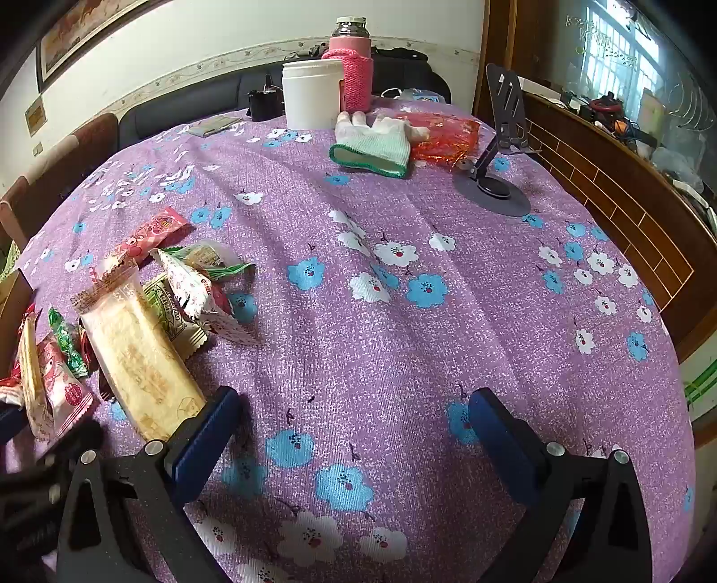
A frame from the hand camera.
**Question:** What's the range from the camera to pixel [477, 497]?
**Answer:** From the lens, pixel [477, 497] is about 84 millimeters away.

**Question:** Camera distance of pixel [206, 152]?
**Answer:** Pixel [206, 152] has a depth from the camera of 294 millimeters.

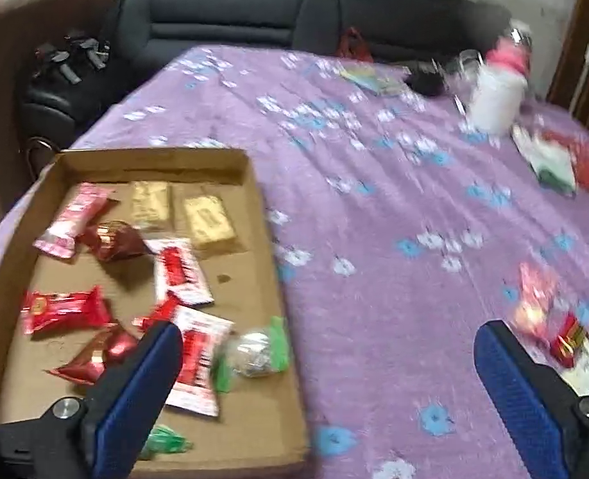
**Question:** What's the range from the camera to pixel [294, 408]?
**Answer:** From the lens, pixel [294, 408] is about 207 millimeters away.

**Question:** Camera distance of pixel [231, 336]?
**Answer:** Pixel [231, 336] has a depth from the camera of 275 millimeters.

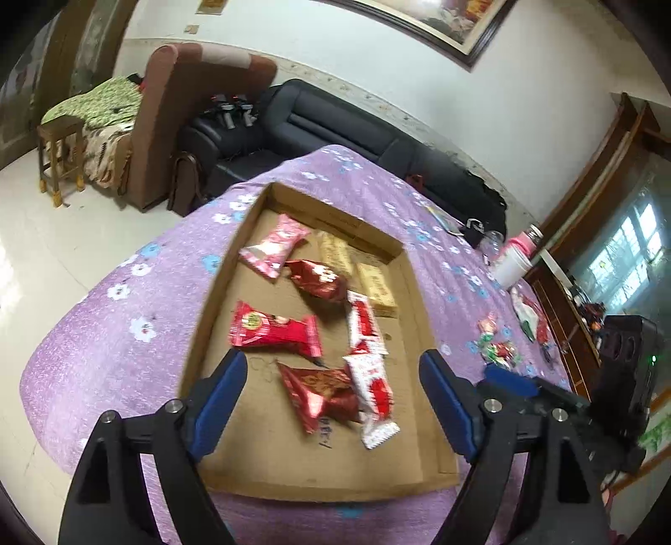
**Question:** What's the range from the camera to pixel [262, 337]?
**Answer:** From the lens, pixel [262, 337] is about 176 millimeters away.

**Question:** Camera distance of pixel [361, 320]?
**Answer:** Pixel [361, 320] has a depth from the camera of 245 millimeters.

